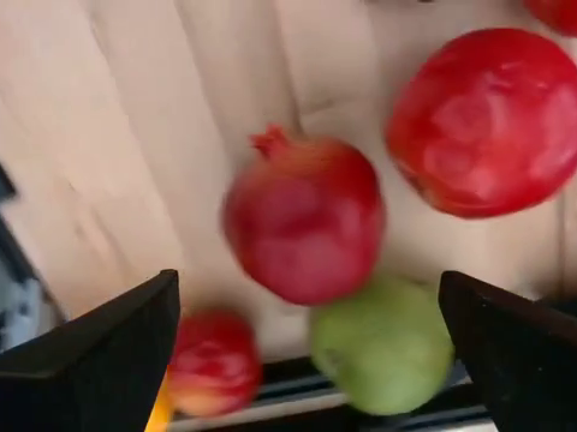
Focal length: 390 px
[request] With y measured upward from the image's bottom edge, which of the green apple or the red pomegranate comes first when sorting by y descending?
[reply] the red pomegranate
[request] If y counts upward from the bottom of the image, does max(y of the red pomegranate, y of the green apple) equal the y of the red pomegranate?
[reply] yes
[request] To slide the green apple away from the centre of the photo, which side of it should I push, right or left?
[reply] left
